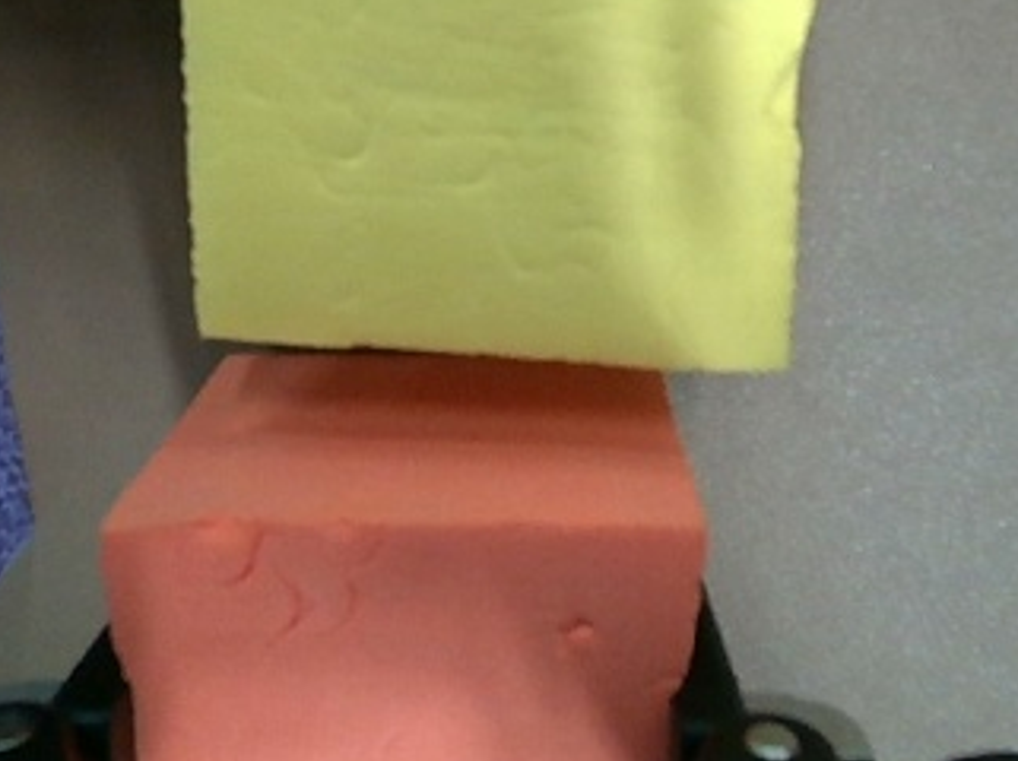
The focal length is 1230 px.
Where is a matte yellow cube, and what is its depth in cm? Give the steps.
Pixel: (496, 11)
Edge pixels: (185, 58), (796, 74)
Span in the image = sqrt((796 - 185)^2 + (74 - 58)^2) = 611 px
Physical span ≈ 5.9 cm
Depth = focal length * physical span / span in the image = 1230 * 5.9 / 611 = 11.9 cm
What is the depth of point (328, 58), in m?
0.119
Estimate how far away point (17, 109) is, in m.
0.189
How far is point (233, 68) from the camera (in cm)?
12.1
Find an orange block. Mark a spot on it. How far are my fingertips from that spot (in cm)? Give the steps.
Where the fingertips would meet: at (424, 665), depth ≈ 16.4 cm
Orange block: at (404, 581), depth ≈ 12.0 cm
Forward = object depth - fingertip depth = 12.0 - 16.4 = -4.4 cm
Right of the fingertips ≈ 0.1 cm
Down from the fingertips ≈ -2.5 cm
Total distance = sqrt(forward^2 + right^2 + down^2) = sqrt((-4.4)^2 + 0.1^2 + (-2.5)^2) = 5.1 cm
